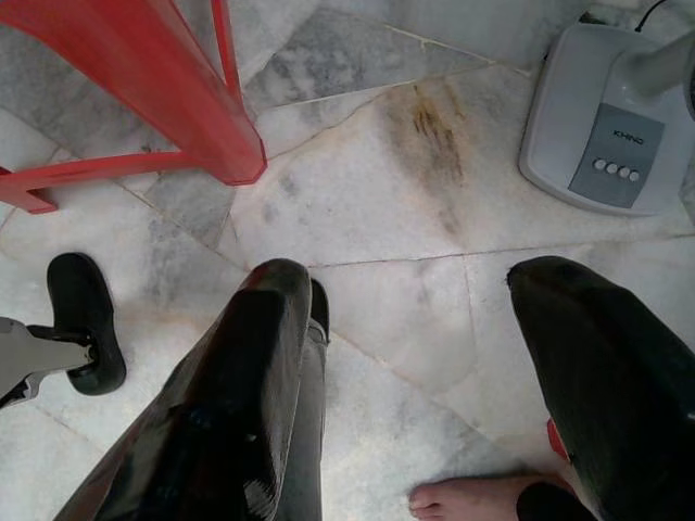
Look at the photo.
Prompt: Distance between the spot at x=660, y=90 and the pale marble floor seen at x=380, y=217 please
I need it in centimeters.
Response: About 39.9 centimeters.

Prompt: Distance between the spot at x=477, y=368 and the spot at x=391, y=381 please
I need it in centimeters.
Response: About 12.9 centimeters.

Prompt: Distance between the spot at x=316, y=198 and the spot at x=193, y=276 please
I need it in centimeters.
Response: About 20.7 centimeters.

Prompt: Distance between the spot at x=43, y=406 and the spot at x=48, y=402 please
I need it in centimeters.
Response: About 0.8 centimeters.

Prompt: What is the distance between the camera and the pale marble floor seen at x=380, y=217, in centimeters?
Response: About 63.4 centimeters.

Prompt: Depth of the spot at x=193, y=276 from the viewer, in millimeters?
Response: About 620 millimeters.

